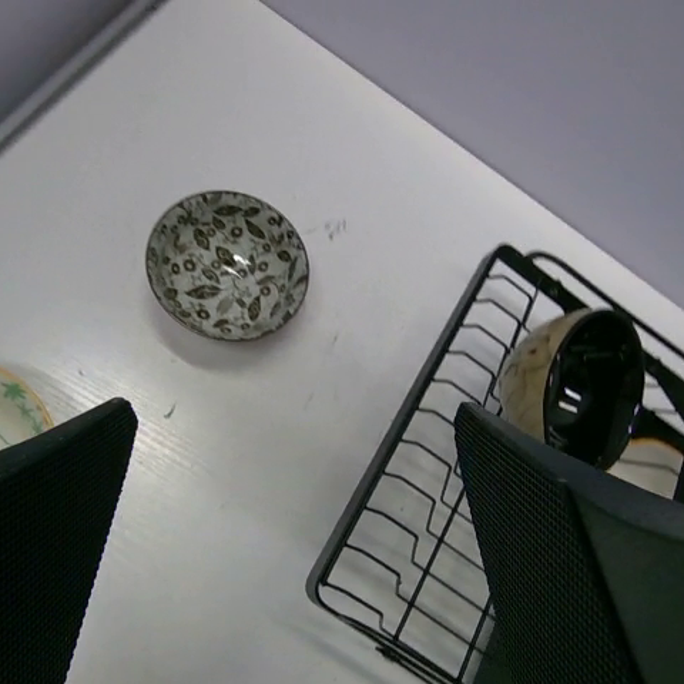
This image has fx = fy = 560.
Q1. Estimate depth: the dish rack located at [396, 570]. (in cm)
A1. Approx. 42.9 cm.

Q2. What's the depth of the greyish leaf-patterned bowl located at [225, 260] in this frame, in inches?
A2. Approx. 17.7 in.

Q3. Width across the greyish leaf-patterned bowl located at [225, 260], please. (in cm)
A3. Approx. 11.6 cm.

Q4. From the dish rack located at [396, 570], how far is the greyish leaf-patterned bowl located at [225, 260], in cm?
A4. Approx. 27.8 cm.

